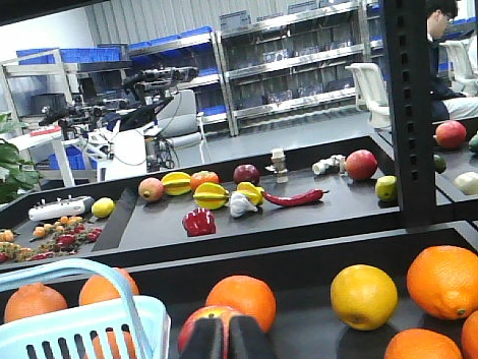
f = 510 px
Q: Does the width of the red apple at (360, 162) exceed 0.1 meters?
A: nope
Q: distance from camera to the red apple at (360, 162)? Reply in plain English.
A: It's 1.30 meters away.
